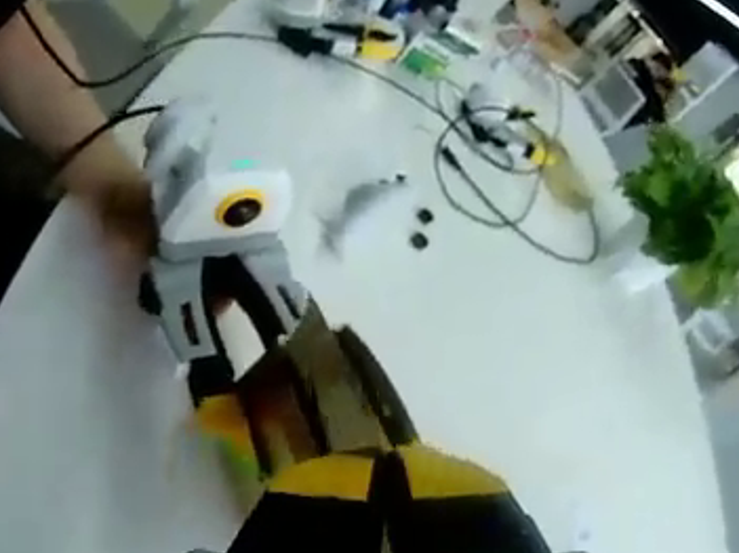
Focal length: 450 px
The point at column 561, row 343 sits 586 millimetres from the camera.
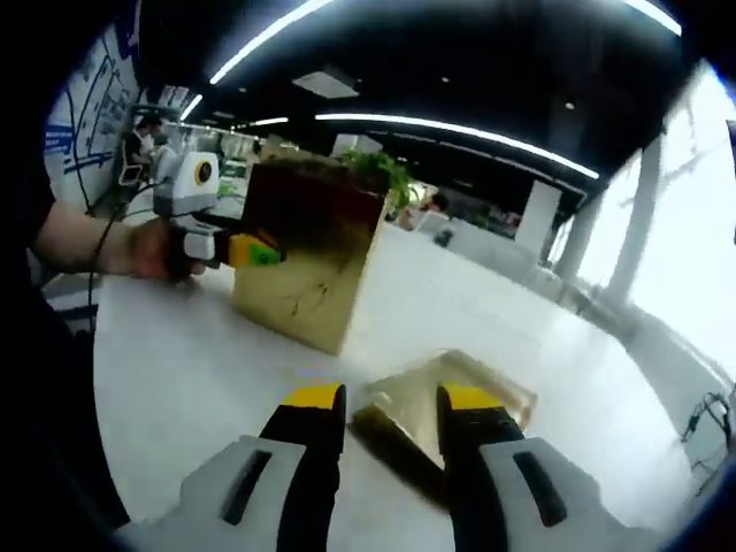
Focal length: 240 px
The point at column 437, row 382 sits 203 millimetres from the camera.
